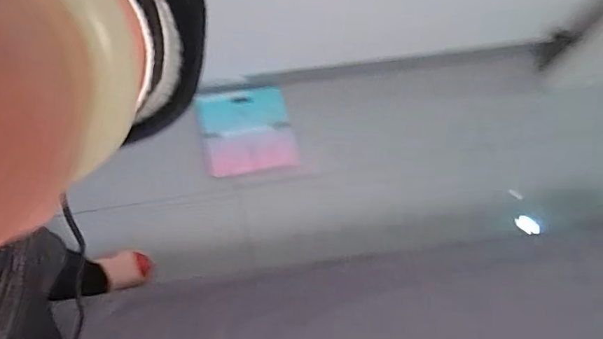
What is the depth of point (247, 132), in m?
1.374
